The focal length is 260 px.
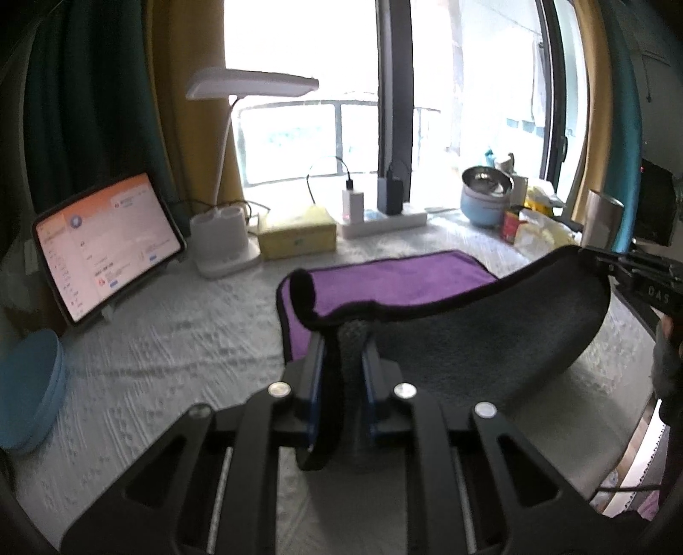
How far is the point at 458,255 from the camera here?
15.25 inches

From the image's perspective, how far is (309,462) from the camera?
0.10m

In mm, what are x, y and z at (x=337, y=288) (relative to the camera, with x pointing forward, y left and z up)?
(327, 2, -15)

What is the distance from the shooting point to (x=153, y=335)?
24.7 centimetres

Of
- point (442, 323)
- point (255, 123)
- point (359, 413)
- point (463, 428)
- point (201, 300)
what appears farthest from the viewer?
point (255, 123)

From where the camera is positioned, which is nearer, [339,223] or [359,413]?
[359,413]

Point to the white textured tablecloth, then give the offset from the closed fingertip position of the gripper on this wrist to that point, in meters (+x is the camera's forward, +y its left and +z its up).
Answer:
[171,342], offset (0.113, 0.189, -0.039)

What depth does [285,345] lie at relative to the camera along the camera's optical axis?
0.25 m

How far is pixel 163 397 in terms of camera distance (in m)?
0.18

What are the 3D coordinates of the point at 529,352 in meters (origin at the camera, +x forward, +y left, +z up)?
(0.129, -0.121, -0.049)

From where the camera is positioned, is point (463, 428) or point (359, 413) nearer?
point (463, 428)

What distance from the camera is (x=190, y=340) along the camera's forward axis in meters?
0.25

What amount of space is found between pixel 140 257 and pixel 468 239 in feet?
1.89

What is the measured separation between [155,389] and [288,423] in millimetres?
213

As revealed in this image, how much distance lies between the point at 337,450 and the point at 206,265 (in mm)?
348

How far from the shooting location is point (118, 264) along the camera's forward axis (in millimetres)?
290

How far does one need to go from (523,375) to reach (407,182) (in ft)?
2.02

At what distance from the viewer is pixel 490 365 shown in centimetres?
12.4
